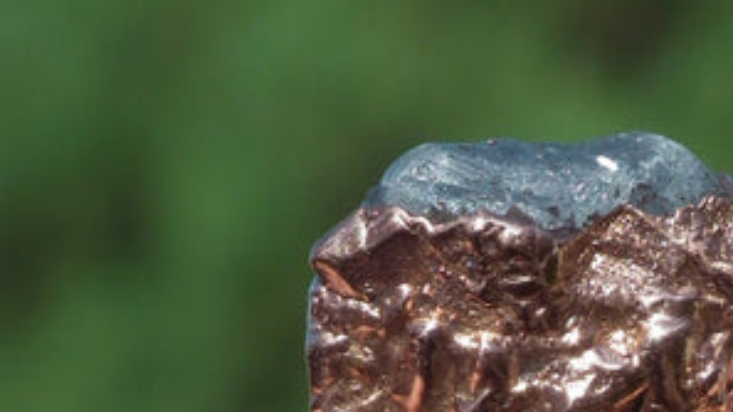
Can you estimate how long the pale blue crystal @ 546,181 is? roughly 13mm
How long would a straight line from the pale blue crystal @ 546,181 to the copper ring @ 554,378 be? roughly 8mm
